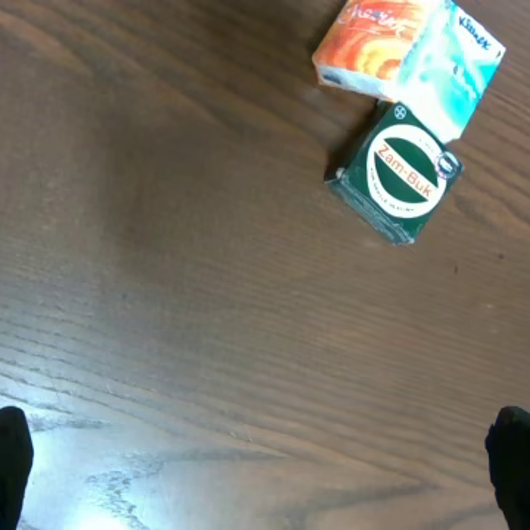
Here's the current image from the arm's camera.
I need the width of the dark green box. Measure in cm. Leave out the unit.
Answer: 6.2
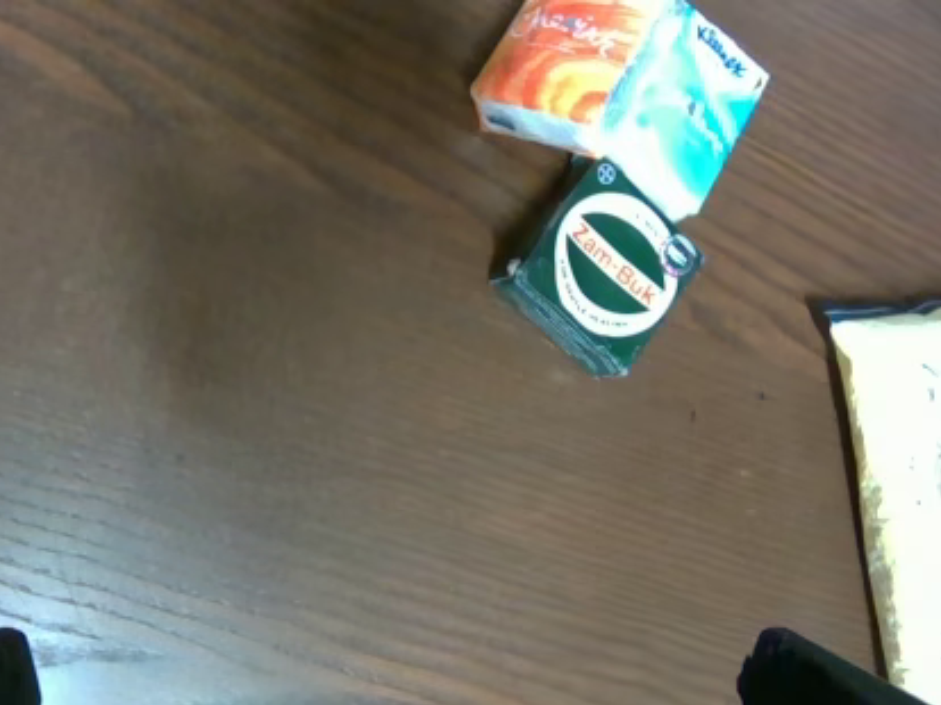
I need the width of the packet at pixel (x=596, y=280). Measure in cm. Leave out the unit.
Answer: 6.1
